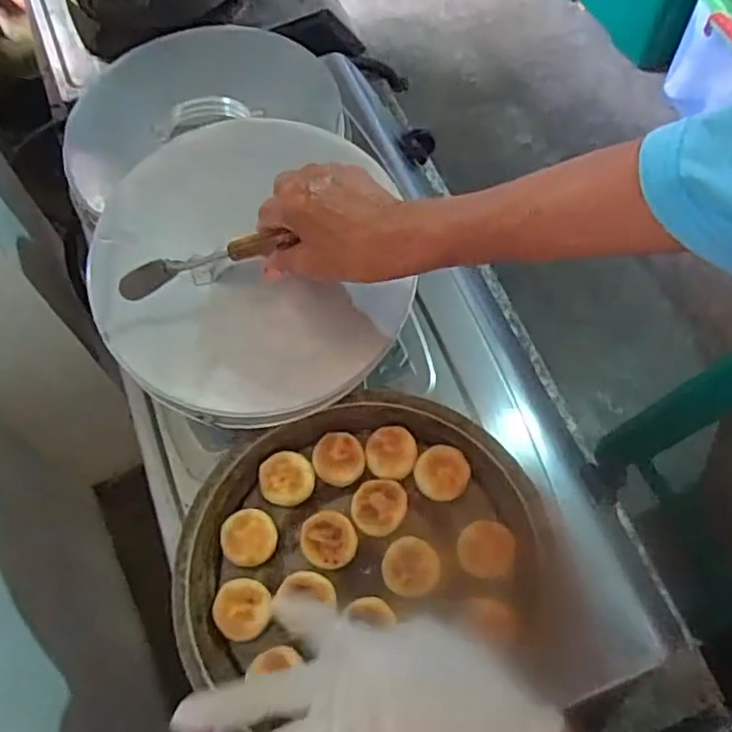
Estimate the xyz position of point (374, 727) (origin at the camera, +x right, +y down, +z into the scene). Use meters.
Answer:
(0.005, 0.199, 0.367)

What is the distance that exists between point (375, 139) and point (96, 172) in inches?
11.39

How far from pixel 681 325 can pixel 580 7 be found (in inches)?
33.94

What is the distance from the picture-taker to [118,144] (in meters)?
0.601

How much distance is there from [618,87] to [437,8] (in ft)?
1.521

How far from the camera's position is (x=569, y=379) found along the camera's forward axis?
1269 millimetres

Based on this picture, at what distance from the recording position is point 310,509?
1.711ft

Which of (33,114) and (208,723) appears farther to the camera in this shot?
(33,114)

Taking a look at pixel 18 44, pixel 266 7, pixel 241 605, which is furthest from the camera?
pixel 18 44

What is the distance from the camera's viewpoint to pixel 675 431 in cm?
90.0

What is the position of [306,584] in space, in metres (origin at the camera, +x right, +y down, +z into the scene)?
(-0.042, 0.155, 0.472)

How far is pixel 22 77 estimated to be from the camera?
139.7cm

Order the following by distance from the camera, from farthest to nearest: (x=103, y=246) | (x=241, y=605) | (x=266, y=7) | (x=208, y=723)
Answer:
1. (x=266, y=7)
2. (x=103, y=246)
3. (x=241, y=605)
4. (x=208, y=723)

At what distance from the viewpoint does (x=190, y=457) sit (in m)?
0.587

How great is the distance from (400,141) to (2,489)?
655mm

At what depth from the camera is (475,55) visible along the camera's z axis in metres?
1.541

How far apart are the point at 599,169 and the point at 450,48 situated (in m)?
1.312

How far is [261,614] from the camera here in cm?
46.6

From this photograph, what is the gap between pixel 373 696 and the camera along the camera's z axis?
0.375 meters

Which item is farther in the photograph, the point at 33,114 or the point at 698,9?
the point at 33,114

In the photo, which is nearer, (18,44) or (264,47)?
(264,47)

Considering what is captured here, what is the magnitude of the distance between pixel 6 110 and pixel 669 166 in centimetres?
148.1

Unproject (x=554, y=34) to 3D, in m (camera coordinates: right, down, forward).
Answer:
(0.451, -0.792, 1.592)
